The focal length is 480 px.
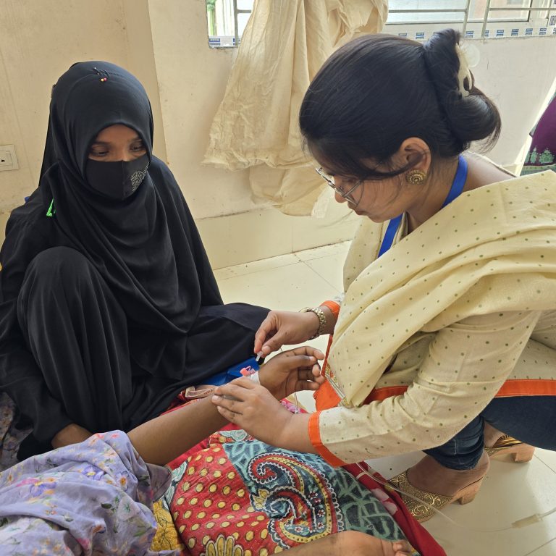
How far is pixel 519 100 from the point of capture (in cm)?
288

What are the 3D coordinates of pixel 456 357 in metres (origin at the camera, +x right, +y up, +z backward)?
(0.30, -0.13, -0.81)

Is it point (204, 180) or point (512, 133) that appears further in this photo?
point (512, 133)

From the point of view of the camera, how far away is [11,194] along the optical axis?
2.10m

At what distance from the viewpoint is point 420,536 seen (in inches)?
40.7

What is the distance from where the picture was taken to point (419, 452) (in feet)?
4.59

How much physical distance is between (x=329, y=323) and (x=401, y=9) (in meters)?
1.96

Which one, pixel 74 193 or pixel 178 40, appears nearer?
pixel 74 193

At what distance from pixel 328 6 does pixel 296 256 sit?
3.92 feet

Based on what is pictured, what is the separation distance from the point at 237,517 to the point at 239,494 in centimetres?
6

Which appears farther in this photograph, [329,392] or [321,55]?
[321,55]

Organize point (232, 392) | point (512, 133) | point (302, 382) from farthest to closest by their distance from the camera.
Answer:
1. point (512, 133)
2. point (302, 382)
3. point (232, 392)

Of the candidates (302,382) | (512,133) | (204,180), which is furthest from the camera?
(512,133)

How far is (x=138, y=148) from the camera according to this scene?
48.7 inches

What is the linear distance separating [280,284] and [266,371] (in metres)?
1.20

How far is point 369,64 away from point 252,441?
896 mm

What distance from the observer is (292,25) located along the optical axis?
1.85m

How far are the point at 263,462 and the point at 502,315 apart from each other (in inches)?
25.7

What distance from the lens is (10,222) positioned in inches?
49.0

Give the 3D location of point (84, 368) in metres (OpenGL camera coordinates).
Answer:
(-0.48, -0.22, -1.19)

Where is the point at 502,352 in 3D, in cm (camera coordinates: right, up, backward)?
(37, -12, -79)

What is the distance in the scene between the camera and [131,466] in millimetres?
850

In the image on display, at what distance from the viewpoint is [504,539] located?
1163mm
